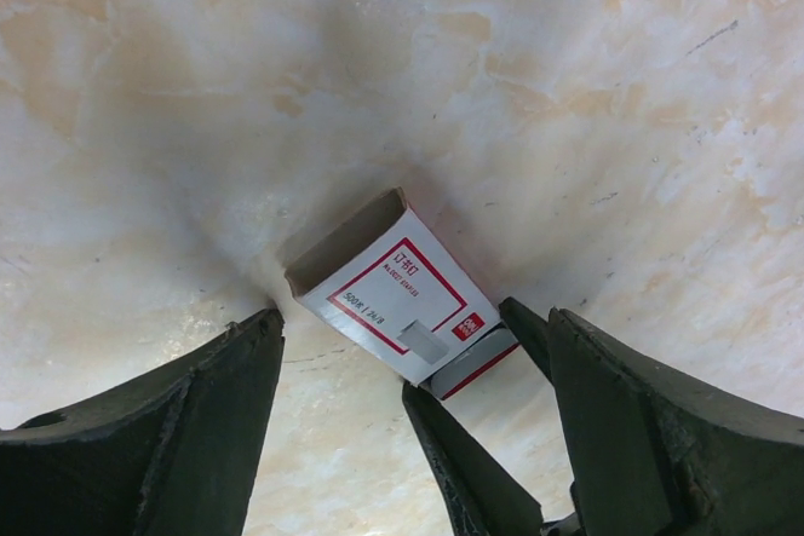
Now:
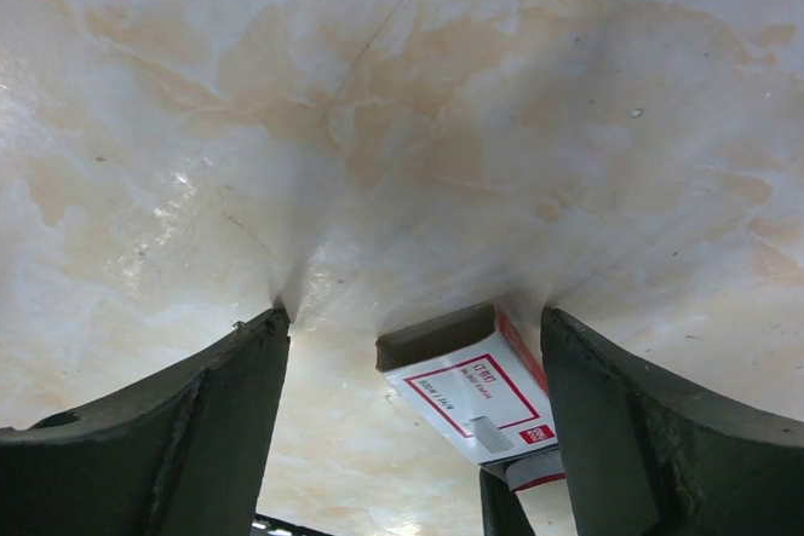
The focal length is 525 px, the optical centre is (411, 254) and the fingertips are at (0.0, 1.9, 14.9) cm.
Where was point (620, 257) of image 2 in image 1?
[387, 136]
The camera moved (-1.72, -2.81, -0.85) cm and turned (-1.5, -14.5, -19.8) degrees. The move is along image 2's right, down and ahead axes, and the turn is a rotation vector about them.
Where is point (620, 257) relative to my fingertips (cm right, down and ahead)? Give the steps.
In image 1: (387, 136)
Lens distortion: small
With the camera's turn undone = (387, 136) rotated by (1.5, 14.5, 19.8) degrees = (565, 140)
Parallax in y = 140 − 257 = -117 px
Pixels from centre = 140 − 254 = -114 px
Depth = (focal length × move down − pixels from centre × move ahead) ÷ parallax = (525 × (-2.81) − (-114) × (-0.85)) ÷ (-117) = (-1475.25 − 96.9) ÷ (-117) = -1572.15 ÷ (-117) = 13.4 cm
Right of the camera = (x − centre x) × depth ÷ focal length = (620 − 411) × 13.4 ÷ 525 = 5.3 cm
Down from the camera = (y − centre y) × depth ÷ focal length = (257 − 254) × 13.4 ÷ 525 = 0.1 cm
Offset = (right, down, depth) − fingertips = (5.3, 0.1, 13.4) − (0.0, 1.9, 14.9) = (5.3, -1.8, -1.5) cm
Between the fingers? no
